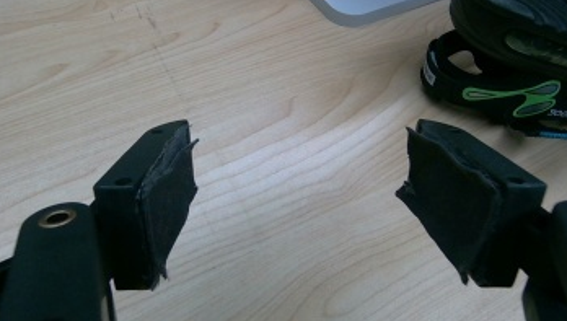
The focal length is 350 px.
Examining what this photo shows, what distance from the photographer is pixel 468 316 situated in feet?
0.601

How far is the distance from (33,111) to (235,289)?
0.569 feet

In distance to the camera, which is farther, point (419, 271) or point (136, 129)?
point (136, 129)

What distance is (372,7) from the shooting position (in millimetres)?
300

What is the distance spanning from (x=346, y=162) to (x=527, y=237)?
152 mm

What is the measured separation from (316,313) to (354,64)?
183 millimetres

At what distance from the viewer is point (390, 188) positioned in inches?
8.62

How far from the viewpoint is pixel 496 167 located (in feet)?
0.261

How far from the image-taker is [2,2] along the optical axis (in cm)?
27.5

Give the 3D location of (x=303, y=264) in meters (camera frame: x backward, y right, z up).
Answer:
(-0.189, 0.011, -0.055)

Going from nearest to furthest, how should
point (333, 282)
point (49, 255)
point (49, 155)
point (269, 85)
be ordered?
point (49, 255)
point (333, 282)
point (49, 155)
point (269, 85)

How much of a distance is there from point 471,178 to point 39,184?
8.52 inches

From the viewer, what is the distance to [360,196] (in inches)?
8.42

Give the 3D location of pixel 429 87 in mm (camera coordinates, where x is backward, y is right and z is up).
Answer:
(-253, 104, 53)

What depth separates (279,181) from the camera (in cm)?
21.4

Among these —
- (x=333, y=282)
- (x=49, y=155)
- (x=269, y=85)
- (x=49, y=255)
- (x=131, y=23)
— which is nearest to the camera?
(x=49, y=255)

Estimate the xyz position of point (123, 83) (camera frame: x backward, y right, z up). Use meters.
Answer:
(-0.243, -0.112, 0.053)

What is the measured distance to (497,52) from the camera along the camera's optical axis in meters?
0.201

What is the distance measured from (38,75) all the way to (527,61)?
310 millimetres

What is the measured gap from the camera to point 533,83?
21.4 centimetres

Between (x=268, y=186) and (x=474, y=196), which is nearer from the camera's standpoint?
(x=474, y=196)

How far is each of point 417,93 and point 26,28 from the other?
0.300 metres

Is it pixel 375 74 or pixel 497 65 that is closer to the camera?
pixel 497 65
